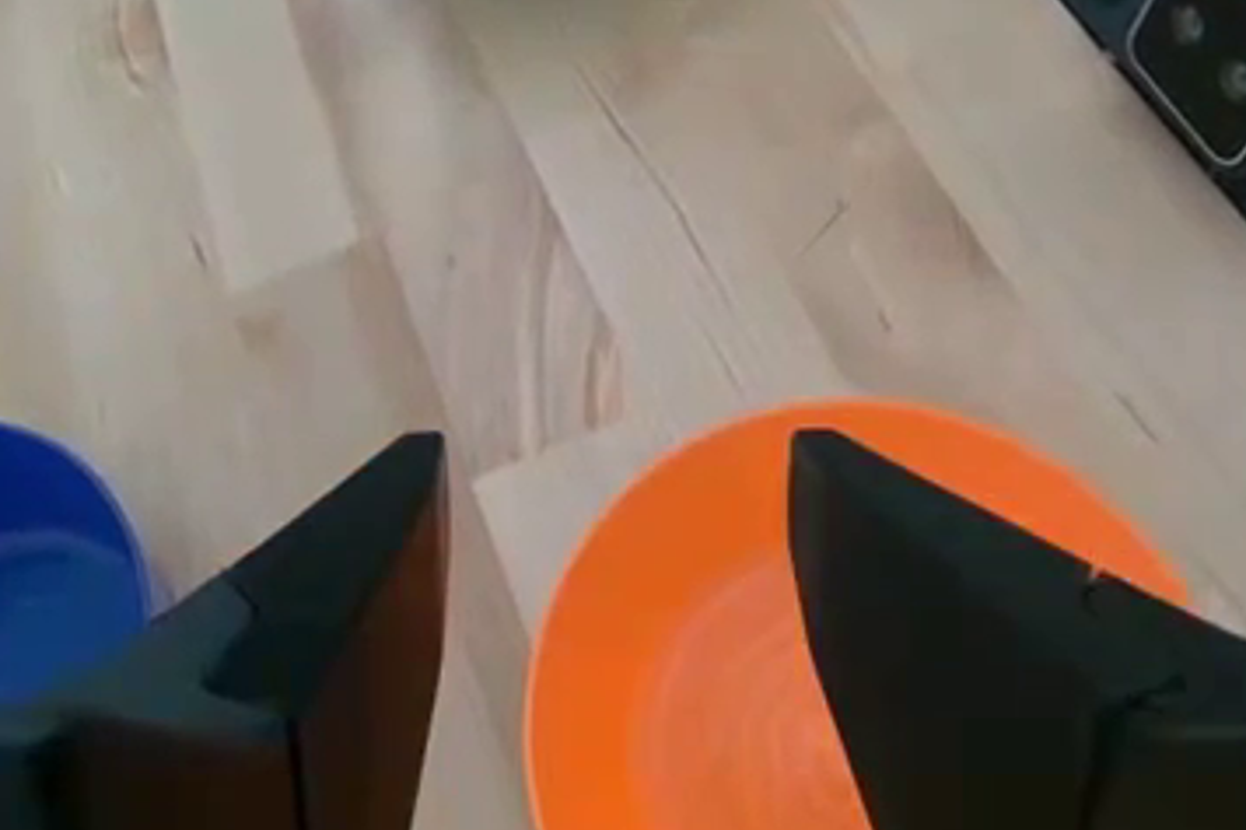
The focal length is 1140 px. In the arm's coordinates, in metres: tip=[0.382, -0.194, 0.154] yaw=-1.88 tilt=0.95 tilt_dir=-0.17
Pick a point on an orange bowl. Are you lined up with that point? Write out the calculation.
Orange bowl: pixel (698, 807)
Going straight down, the gripper lands at: (718, 777)
Offset right in the image ≈ -0.004 m
Offset up in the image ≈ -0.006 m
Image right, in the arm's axes = (cos(yaw), sin(yaw)) = (cos(-1.88), sin(-1.88)) = (-0.304, -0.953)
Image up, in the arm's axes = (-sin(yaw), cos(yaw)) = (0.953, -0.304)
Move = offset right × image right + offset up × image up = -0.004 × (-0.304, -0.953) + (-0.006) × (0.953, -0.304) = (-0.005, 0.006) m
Target = tip + move = (0.382, -0.194) + (-0.005, 0.006) = (0.377, -0.188) m
Distance to move = √((-0.005)² + 0.006²) = 0.008 m
Lined up (within 0.02 m)? 0.008 < 0.02, so yes
